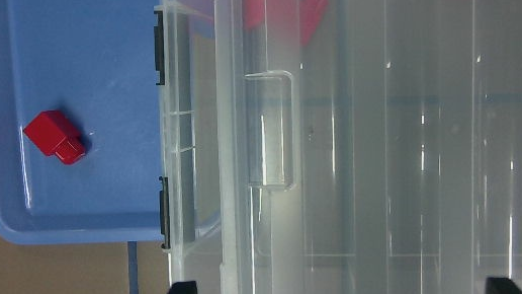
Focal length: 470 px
1. how wide the red block is? Measure in centimeters.
6.0
